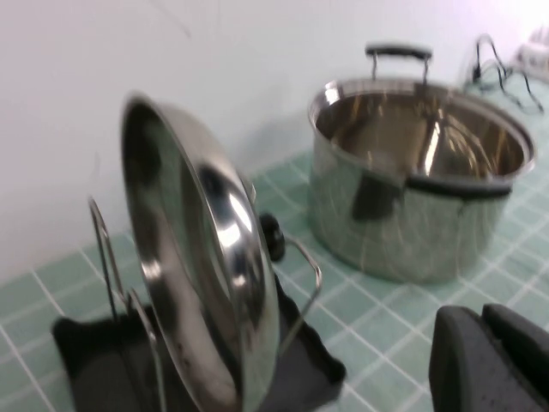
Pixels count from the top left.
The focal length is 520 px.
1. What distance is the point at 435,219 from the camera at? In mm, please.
507 mm
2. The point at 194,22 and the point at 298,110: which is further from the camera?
the point at 298,110
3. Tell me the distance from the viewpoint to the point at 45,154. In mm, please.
500 mm
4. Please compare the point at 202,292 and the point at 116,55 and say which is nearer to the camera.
the point at 202,292
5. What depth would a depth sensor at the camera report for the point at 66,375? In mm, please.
443 mm
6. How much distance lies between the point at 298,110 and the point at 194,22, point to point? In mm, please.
223 mm
